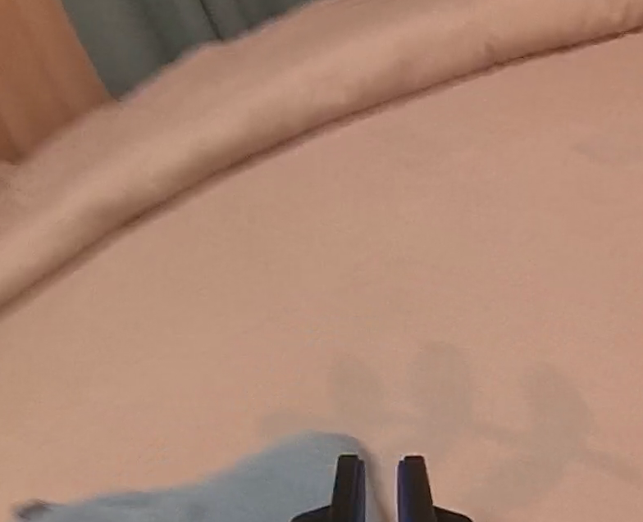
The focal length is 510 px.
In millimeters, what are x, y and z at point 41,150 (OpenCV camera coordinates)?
(-767, -328, 1212)

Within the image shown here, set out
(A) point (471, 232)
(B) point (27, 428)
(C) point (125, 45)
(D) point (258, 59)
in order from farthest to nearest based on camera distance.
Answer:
(C) point (125, 45)
(D) point (258, 59)
(B) point (27, 428)
(A) point (471, 232)

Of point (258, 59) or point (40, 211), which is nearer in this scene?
point (40, 211)

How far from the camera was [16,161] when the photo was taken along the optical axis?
1.305 meters

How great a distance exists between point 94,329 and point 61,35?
113.3cm

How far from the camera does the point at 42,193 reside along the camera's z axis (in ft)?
3.008

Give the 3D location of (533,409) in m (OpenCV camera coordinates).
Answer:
(0.085, 0.058, 0.184)

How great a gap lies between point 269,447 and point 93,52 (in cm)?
133.0

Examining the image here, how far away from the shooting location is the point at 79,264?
24.34 inches

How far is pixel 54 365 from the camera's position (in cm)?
42.7

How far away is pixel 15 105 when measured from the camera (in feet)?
4.056

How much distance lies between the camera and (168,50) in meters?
1.225

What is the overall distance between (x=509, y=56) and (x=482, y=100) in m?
0.110

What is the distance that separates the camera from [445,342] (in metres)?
0.235

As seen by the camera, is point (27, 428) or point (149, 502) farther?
point (27, 428)

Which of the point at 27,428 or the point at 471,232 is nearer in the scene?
the point at 471,232

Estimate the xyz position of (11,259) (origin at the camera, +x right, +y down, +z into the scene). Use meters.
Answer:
(-0.448, -0.021, 0.631)

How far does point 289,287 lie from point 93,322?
0.774ft

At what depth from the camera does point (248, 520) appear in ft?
0.630

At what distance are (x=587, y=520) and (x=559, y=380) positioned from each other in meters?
0.065

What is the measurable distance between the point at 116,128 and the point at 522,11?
0.800 meters

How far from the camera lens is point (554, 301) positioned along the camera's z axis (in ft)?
0.741

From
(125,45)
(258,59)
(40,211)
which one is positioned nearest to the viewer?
(40,211)
